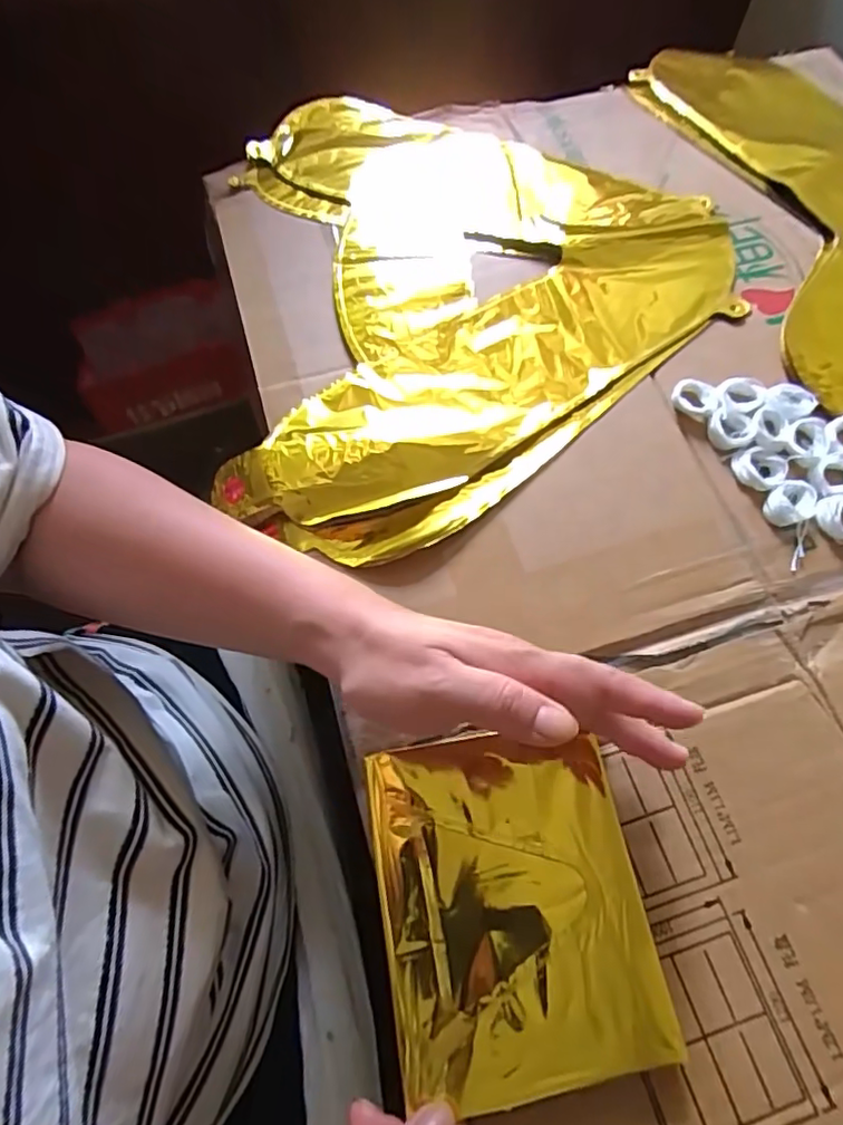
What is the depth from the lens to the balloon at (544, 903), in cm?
29.6
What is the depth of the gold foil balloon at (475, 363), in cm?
44.4
